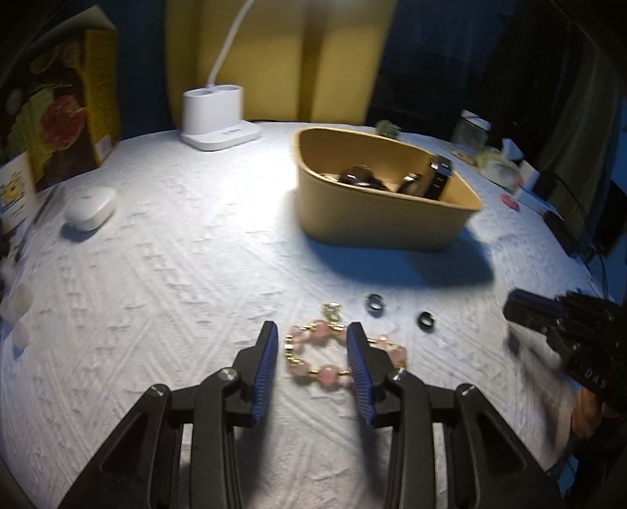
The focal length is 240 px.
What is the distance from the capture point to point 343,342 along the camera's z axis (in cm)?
13.2

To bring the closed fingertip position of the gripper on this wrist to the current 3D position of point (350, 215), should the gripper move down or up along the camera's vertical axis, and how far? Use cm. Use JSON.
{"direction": "up", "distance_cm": 6.9}

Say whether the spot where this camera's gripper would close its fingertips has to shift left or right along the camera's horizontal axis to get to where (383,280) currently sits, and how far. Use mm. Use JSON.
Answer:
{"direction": "right", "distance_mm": 52}

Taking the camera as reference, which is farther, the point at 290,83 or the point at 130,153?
the point at 290,83

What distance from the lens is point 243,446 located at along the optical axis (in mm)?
87

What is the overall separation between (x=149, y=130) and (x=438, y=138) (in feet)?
2.250

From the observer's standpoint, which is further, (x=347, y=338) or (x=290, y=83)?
(x=290, y=83)

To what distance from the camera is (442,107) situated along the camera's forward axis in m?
0.467

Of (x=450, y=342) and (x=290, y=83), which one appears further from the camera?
(x=290, y=83)

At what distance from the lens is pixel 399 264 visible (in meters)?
0.179

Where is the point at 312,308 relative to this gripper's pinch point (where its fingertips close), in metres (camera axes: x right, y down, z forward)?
(0.002, -0.010, 0.013)

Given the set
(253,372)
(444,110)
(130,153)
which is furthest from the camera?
(444,110)

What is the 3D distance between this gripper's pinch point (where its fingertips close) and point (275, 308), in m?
0.024

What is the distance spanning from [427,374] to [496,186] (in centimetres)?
46.3

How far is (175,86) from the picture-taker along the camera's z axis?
27.7cm

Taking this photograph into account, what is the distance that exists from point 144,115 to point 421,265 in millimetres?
481

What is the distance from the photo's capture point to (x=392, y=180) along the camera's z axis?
0.822 feet

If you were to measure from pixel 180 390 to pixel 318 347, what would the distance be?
7.7 centimetres

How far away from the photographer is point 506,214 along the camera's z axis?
292 mm

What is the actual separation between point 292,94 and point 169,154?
0.238m

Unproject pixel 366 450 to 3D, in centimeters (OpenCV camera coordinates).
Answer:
(2.9, 9.2, 9.3)

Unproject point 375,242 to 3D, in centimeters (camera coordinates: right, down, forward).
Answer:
(5.0, -1.9, 17.9)

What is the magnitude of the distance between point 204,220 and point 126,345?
113mm

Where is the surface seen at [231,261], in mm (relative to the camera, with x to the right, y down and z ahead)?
(-53, -4, 156)

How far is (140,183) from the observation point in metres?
0.201

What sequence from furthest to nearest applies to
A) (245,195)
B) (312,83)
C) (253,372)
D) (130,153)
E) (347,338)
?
(312,83) > (130,153) > (245,195) > (347,338) > (253,372)

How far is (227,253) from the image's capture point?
16.0 cm
